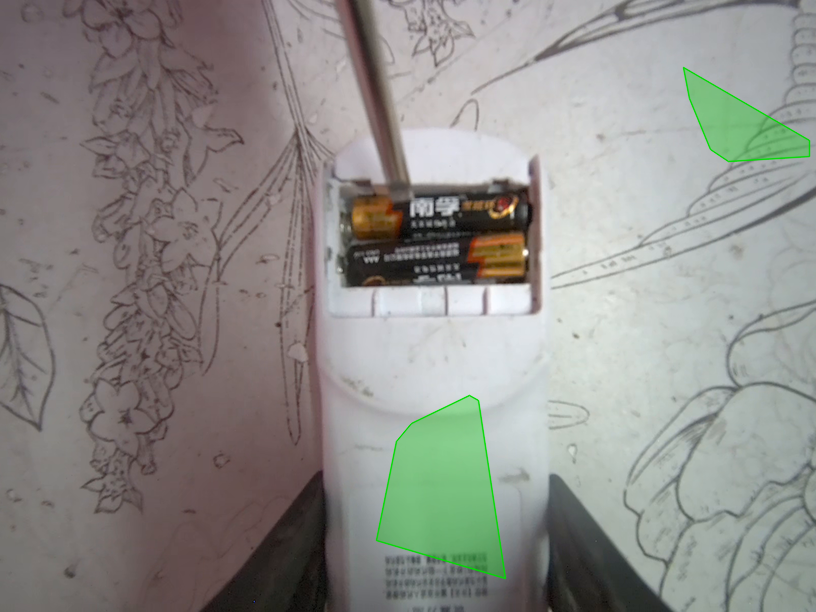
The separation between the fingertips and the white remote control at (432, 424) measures 1.1 in.
